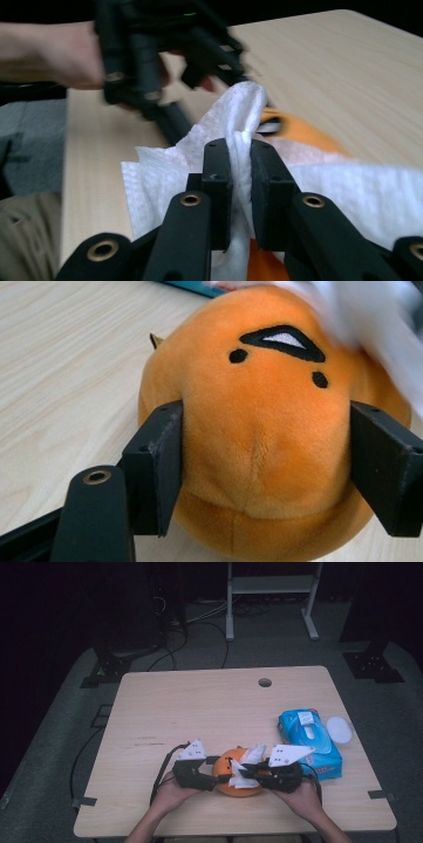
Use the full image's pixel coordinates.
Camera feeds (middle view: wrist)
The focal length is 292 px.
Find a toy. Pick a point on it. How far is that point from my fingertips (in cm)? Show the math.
Where the fingertips would meet: pixel (264, 420), depth ~ 11.4 cm
Toy: pixel (270, 442), depth ~ 7.9 cm
Forward = object depth - fingertip depth = 7.9 - 11.4 = -3.5 cm
Right of the fingertips ~ -0.1 cm
Down from the fingertips ~ 0.4 cm
Total distance = sqrt(forward**2 + right**2 + down**2) = sqrt((-3.5)**2 + (-0.1)**2 + 0.4**2) = 3.5 cm
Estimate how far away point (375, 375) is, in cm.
9.5
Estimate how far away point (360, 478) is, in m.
0.084
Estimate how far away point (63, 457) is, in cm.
16.5
